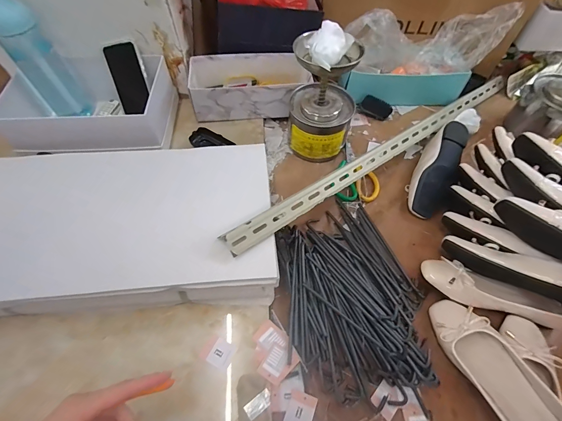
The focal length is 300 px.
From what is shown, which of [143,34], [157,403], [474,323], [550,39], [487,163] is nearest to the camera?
[157,403]

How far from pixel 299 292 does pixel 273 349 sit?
9.5 cm

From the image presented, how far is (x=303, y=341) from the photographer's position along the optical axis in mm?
457

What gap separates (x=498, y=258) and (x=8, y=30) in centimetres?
90.5

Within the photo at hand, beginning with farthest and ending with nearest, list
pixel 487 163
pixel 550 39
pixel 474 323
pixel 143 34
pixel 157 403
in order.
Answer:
pixel 550 39, pixel 143 34, pixel 487 163, pixel 474 323, pixel 157 403

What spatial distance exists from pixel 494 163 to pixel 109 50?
32.04 inches

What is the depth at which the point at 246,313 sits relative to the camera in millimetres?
481

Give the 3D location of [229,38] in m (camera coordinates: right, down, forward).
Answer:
(-0.117, -0.394, 0.673)

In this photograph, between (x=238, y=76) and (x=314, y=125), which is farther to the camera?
(x=238, y=76)

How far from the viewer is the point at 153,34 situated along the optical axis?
61.9 centimetres

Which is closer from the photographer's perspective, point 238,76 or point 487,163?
point 487,163

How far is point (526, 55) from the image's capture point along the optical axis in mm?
875

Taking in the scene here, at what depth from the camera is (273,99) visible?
681mm

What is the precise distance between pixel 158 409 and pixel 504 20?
38.29 inches

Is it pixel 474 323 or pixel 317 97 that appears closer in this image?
pixel 474 323

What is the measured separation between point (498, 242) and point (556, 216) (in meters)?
0.090

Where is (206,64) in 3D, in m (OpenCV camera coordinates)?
(-0.176, -0.349, 0.703)

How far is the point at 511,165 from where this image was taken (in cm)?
48.0

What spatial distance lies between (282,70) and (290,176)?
0.970 feet

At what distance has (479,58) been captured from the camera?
68.6 cm

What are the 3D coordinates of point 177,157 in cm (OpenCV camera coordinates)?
(-21.2, -10.9, 60.5)

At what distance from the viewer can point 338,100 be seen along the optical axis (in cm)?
61.6

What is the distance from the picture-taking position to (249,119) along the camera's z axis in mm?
718
